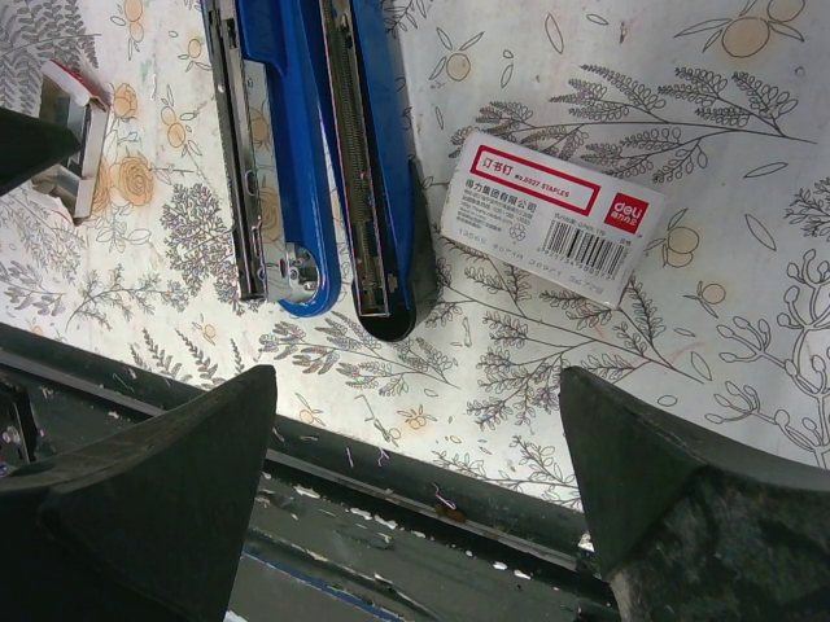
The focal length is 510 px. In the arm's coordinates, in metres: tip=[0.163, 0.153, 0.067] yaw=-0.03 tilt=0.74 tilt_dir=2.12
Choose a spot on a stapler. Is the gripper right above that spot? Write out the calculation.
Stapler: pixel (295, 96)
Where the gripper would land: (490, 324)
Gap right in the image ≈ -0.083 m
Gap up in the image ≈ 0.090 m
Image right, in the arm's axes = (cos(yaw), sin(yaw)) = (cos(-0.03), sin(-0.03)) = (1.000, -0.030)
Image up, in the arm's axes = (-sin(yaw), cos(yaw)) = (0.030, 1.000)
Move = gap right · image right + gap up · image up = -0.083 · (1.000, -0.030) + 0.090 · (0.030, 1.000) = (-0.080, 0.092) m
New position = tip + move = (0.163, 0.153) + (-0.080, 0.092) = (0.083, 0.245) m
Distance to move = √((-0.080)² + 0.092²) = 0.122 m
Lined up (within 0.02 m)? 0.122 ≥ 0.02, so no
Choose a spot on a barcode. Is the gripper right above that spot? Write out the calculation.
Barcode: pixel (594, 253)
Where the gripper would land: (490, 324)
Gap right in the image ≈ 0.041 m
Gap up in the image ≈ 0.034 m
Image right, in the arm's axes = (cos(yaw), sin(yaw)) = (cos(-0.03), sin(-0.03)) = (1.000, -0.030)
Image up, in the arm's axes = (-sin(yaw), cos(yaw)) = (0.030, 1.000)
Move = gap right · image right + gap up · image up = 0.041 · (1.000, -0.030) + 0.034 · (0.030, 1.000) = (0.042, 0.033) m
New position = tip + move = (0.163, 0.153) + (0.042, 0.033) = (0.205, 0.186) m
Distance to move = √(0.042² + 0.033²) = 0.053 m
Lined up (within 0.02 m)? 0.053 ≥ 0.02, so no
